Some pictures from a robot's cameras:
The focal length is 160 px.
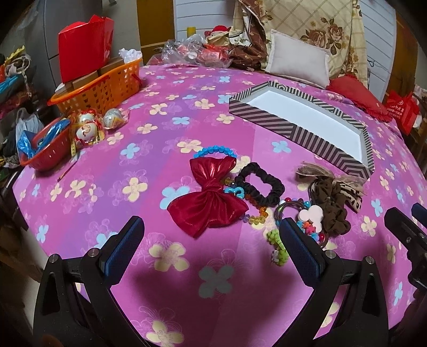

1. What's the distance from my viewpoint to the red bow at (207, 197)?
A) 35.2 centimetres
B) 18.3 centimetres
B
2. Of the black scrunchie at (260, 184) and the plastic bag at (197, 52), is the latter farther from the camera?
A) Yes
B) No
A
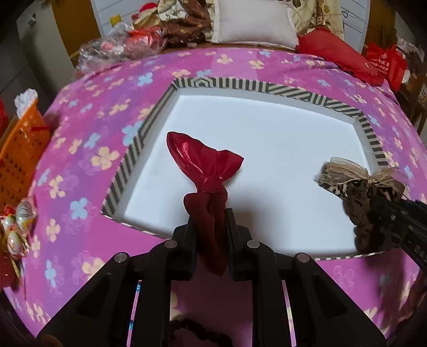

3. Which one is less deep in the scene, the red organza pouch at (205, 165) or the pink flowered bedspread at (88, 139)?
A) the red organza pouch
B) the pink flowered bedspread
A
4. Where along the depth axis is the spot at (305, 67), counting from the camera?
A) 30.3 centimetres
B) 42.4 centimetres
A
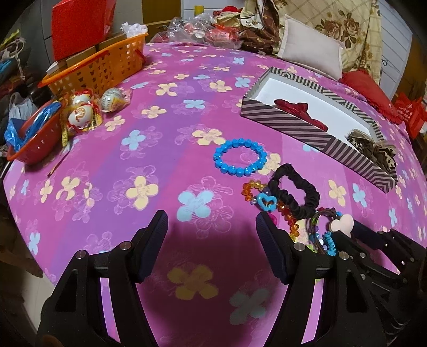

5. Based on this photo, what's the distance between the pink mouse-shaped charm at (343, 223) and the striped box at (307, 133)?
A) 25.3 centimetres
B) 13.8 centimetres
B
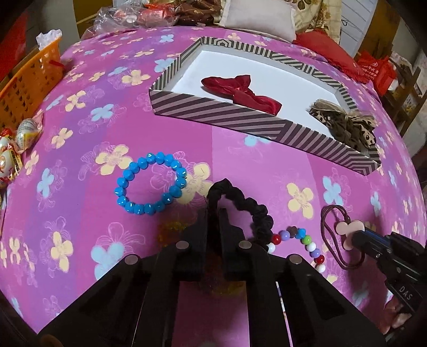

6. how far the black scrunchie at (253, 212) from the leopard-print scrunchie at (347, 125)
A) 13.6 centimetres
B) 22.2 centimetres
B
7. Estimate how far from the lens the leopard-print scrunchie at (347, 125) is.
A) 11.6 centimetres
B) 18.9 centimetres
B
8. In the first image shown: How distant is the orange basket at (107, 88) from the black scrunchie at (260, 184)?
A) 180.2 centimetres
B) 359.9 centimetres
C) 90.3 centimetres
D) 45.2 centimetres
D
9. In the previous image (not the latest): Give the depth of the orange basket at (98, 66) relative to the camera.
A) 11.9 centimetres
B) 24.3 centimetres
B
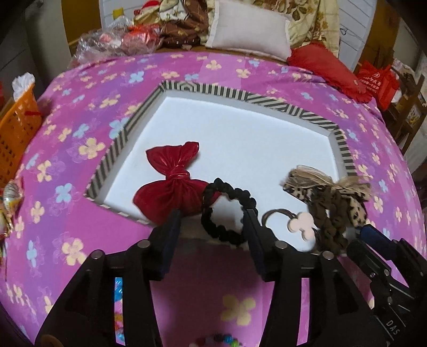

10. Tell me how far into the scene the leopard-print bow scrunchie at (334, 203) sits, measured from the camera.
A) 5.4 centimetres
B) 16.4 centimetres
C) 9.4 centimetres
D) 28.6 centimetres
B
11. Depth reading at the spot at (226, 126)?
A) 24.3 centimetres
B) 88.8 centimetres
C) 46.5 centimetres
A
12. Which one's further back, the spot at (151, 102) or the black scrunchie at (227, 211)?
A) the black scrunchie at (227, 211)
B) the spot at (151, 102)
B
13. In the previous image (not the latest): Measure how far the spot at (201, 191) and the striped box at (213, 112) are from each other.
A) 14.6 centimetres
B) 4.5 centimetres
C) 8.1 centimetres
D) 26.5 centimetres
C
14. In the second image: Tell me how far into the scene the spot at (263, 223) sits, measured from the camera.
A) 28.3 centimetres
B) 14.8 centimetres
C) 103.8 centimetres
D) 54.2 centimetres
B
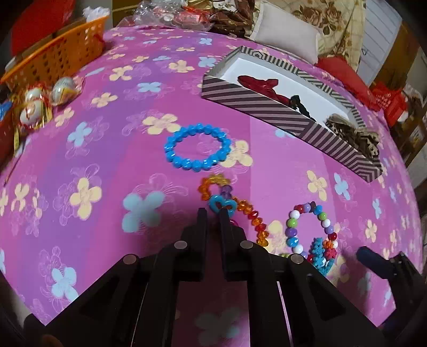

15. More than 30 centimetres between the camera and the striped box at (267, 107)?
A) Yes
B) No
B
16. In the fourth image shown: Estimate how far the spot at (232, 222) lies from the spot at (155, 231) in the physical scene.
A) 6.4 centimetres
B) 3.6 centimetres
A
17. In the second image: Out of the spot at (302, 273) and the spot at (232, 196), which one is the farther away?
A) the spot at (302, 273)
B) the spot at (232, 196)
B
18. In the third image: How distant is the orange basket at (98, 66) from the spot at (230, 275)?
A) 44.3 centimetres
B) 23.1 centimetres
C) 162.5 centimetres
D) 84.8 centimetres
A
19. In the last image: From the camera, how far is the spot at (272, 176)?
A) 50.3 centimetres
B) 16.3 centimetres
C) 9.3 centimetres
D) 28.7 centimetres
B
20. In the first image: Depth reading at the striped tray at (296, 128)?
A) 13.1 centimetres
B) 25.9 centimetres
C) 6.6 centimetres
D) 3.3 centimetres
B
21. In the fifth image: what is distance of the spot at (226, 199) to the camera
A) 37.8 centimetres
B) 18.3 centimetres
B
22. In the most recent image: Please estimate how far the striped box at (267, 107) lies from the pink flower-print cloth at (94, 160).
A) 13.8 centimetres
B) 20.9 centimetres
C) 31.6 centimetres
B
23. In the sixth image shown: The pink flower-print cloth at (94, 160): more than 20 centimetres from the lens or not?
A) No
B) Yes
A
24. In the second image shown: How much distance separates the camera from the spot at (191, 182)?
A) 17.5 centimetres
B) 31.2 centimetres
A
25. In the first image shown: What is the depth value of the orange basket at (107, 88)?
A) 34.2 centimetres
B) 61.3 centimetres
A
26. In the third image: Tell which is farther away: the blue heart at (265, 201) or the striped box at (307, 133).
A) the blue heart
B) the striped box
B
